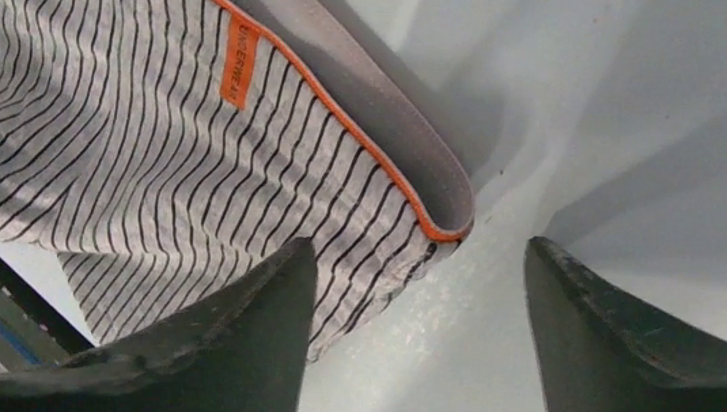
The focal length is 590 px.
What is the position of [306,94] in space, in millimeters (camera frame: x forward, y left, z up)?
(164, 15, 31)

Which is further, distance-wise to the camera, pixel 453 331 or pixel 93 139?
pixel 93 139

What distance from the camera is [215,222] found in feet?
0.685

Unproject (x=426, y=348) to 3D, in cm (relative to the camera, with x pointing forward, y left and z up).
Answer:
(19.6, -2.1, -4.7)

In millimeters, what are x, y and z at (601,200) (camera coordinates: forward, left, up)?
(132, -56, 1)

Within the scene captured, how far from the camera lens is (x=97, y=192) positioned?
0.230 m

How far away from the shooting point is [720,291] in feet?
0.411

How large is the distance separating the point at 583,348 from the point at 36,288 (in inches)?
14.78

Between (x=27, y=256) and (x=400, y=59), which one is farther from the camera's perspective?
(x=27, y=256)

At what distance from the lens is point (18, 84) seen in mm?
250

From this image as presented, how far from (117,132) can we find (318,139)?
9.9 cm

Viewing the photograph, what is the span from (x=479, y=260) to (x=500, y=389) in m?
0.050

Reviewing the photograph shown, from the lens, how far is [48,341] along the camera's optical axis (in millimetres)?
414

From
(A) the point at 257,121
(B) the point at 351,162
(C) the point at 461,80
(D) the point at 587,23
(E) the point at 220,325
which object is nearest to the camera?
(E) the point at 220,325

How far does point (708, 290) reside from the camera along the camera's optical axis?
0.127 m

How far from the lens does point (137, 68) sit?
0.208 meters

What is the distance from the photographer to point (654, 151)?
119mm

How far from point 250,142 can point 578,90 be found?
107 millimetres

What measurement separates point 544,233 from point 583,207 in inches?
0.55

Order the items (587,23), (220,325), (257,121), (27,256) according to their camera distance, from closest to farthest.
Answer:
(220,325) → (587,23) → (257,121) → (27,256)

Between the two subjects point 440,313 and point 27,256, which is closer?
point 440,313

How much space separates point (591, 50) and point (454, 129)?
4.1 centimetres

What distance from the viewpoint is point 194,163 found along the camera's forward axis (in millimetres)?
210
